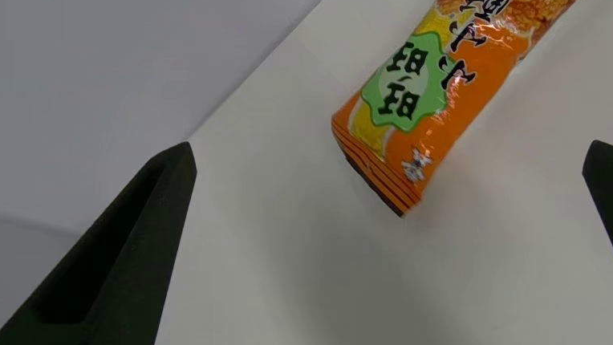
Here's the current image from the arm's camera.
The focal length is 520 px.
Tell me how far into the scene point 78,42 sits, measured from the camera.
roughly 0.424 metres
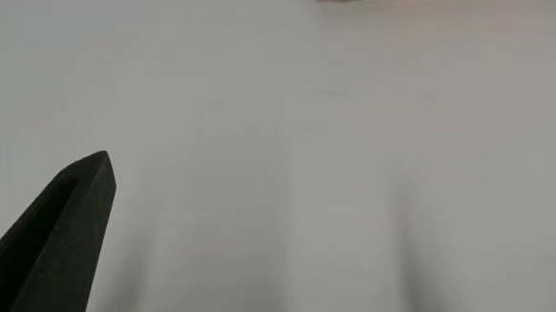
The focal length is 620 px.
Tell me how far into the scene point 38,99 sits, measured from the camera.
roughly 0.327 metres
